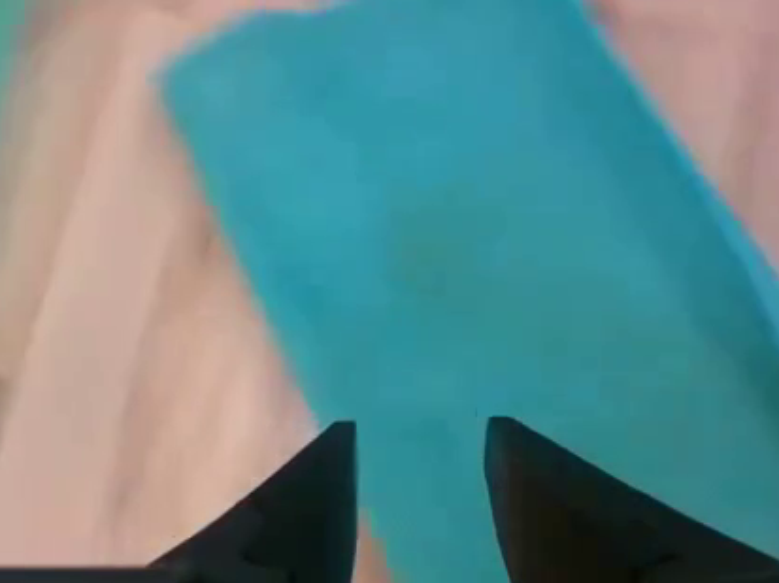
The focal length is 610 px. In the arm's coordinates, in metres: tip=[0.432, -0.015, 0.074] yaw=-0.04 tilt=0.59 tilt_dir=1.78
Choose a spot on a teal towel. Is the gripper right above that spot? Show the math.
Teal towel: pixel (500, 259)
Spot straight below the gripper: (439, 459)
Offset right in the image: about 0.022 m
Offset up in the image: about 0.061 m
Image right, in the arm's axes = (cos(yaw), sin(yaw)) = (cos(-0.04), sin(-0.04)) = (0.999, -0.040)
Image up, in the arm's axes = (-sin(yaw), cos(yaw)) = (0.040, 0.999)
Move = offset right * image right + offset up * image up = 0.022 * (0.999, -0.040) + 0.061 * (0.040, 0.999) = (0.024, 0.060) m
Target = tip + move = (0.432, -0.015) + (0.024, 0.060) = (0.456, 0.045) m
Distance to move = sqrt(0.024^2 + 0.060^2) = 0.065 m
Lined up (within 0.02 m)? 0.065 >= 0.02, so no
